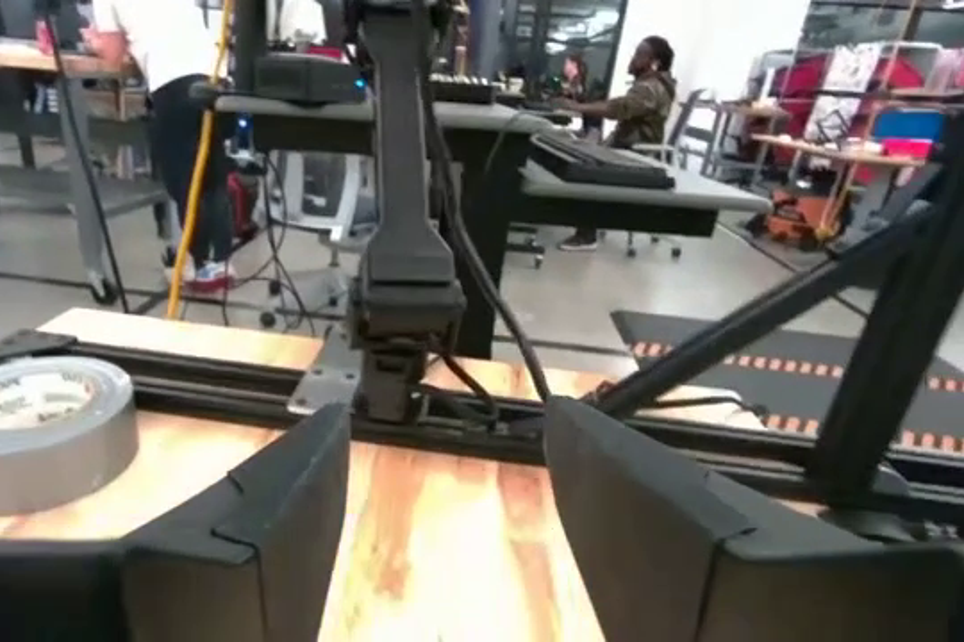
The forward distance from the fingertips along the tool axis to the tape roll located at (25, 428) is 0.242 m.
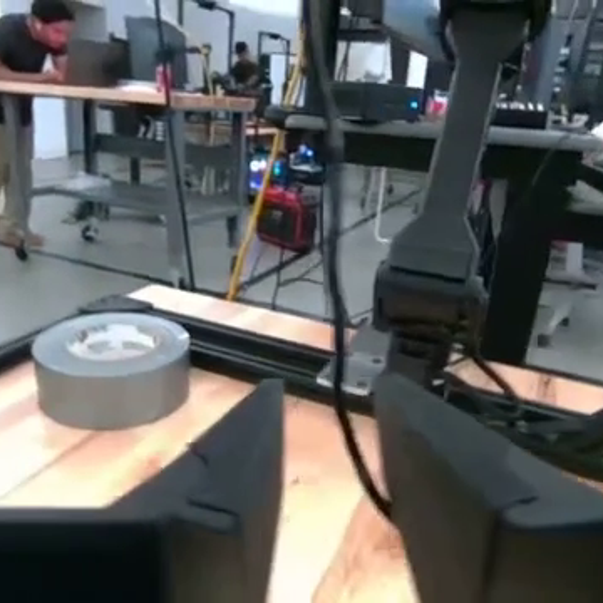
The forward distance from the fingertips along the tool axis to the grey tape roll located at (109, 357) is 0.324 m.
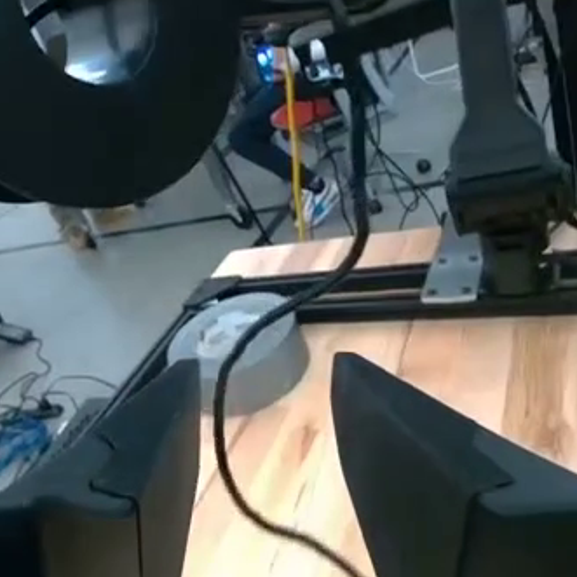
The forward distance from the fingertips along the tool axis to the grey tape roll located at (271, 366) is 0.367 m.
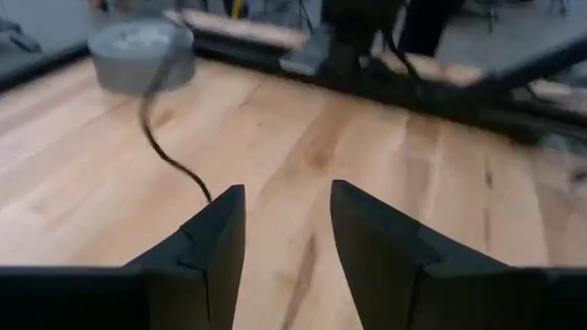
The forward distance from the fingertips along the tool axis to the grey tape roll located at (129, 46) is 0.365 m.
